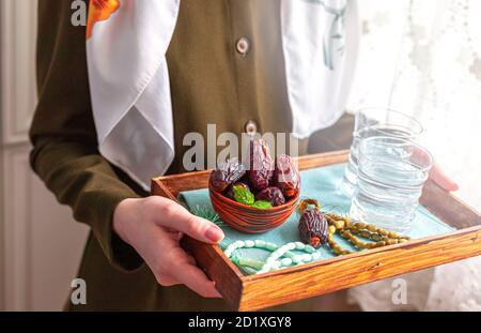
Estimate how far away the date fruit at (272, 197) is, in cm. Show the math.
Opposite edges: (258, 192), (284, 203)
Real span: about 3.0 cm
Apparent span = sqrt((284 - 258)^2 + (203 - 192)^2) = 28 px
Focal length: about 620 px
Distance = focal length * real span / apparent span = 620 * 3.0 / 28 = 66.4 cm
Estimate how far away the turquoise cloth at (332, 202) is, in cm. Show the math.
Opposite edges: (180, 195), (450, 231)
Real span: about 31.2 cm
Apparent span = sqrt((450 - 180)^2 + (231 - 195)^2) = 272 px
Distance = focal length * real span / apparent span = 620 * 31.2 / 272 = 71.1 cm
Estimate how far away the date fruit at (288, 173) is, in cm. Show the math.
Opposite edges: (282, 154), (290, 197)
Real span: about 4.7 cm
Apparent span = sqrt((290 - 282)^2 + (197 - 154)^2) = 44 px
Distance = focal length * real span / apparent span = 620 * 4.7 / 44 = 66.2 cm
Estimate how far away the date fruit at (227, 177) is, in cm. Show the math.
Opposite edges: (210, 186), (241, 163)
Real span: about 4.1 cm
Apparent span = sqrt((241 - 210)^2 + (186 - 163)^2) = 39 px
Distance = focal length * real span / apparent span = 620 * 4.1 / 39 = 65.2 cm
